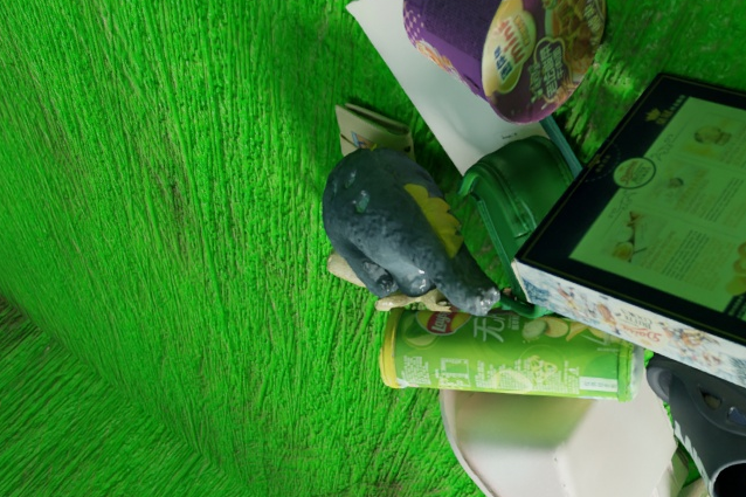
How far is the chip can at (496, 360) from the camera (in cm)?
91.9
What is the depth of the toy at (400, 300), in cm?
113.5
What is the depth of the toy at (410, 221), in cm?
95.9
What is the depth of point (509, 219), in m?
0.802
